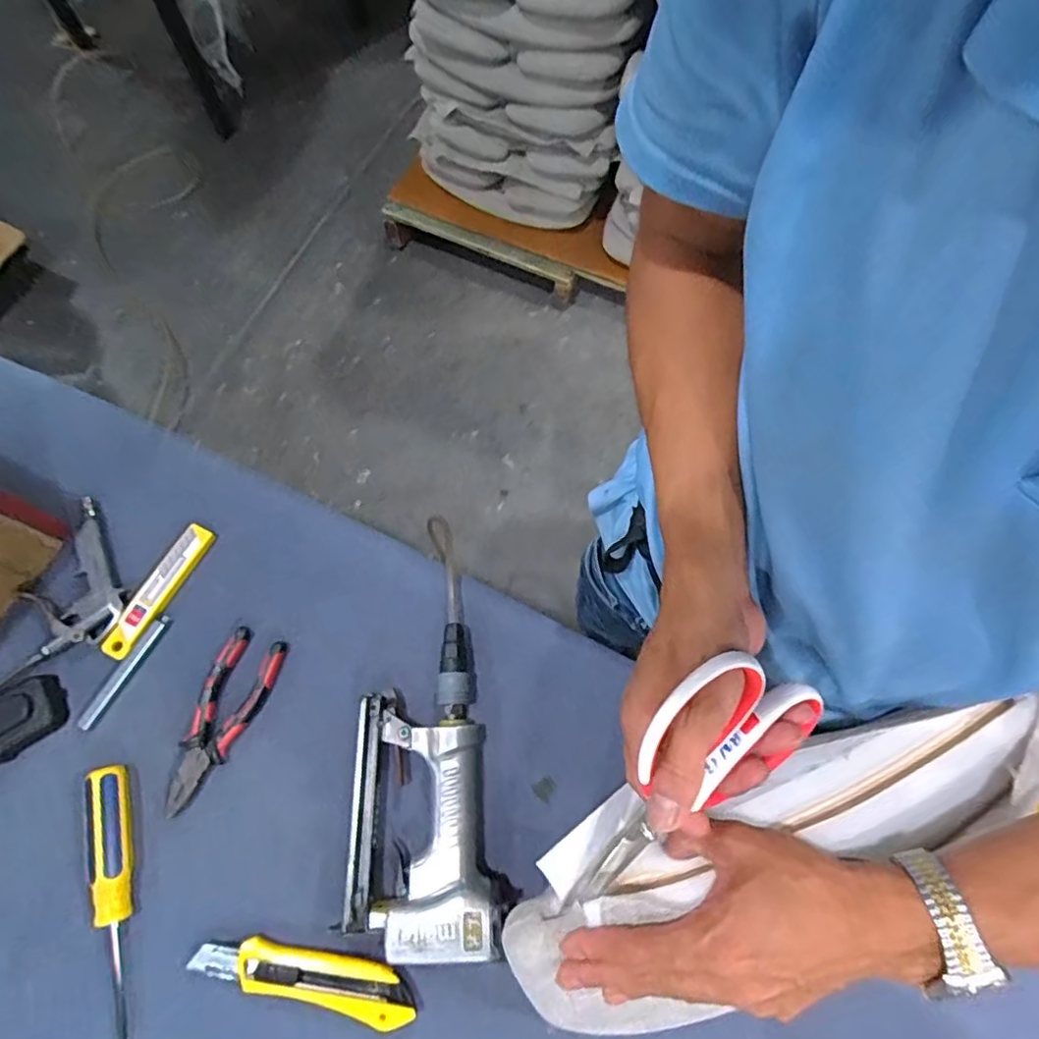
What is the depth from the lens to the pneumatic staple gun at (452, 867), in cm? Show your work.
Edges: (441, 517), (410, 964)
True size parallel to the image plane ≈ 38.9 cm
Apparent size = √((441 - 410)² + (964 - 517)²) = 448 px
Focal length ≈ 580 px
Distance from the camera = focal length · true size / apparent size = 580 · 38.9 / 448 = 50.4 cm
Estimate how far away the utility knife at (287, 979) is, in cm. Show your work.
Edges: (199, 946), (417, 1009)
True size parallel to the image plane ≈ 17.2 cm
Apparent size = √((417 - 199)² + (1009 - 946)²) = 227 px
Distance from the camera = focal length · true size / apparent size = 580 · 17.2 / 227 = 43.9 cm
